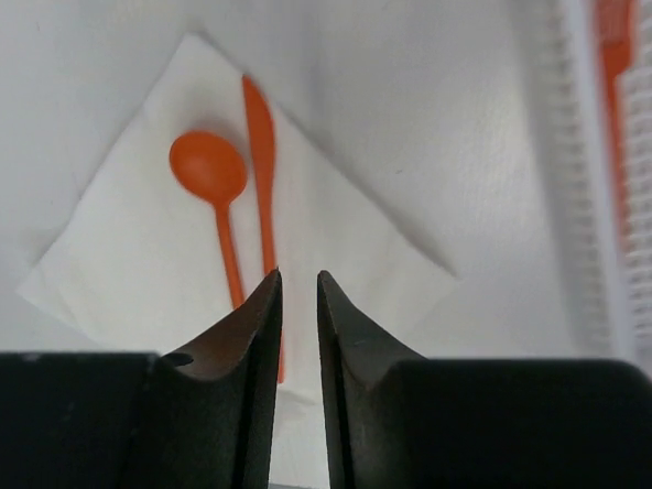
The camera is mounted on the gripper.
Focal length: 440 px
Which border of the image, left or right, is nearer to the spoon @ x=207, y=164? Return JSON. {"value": "left"}
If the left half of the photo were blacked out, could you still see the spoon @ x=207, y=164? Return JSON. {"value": "no"}
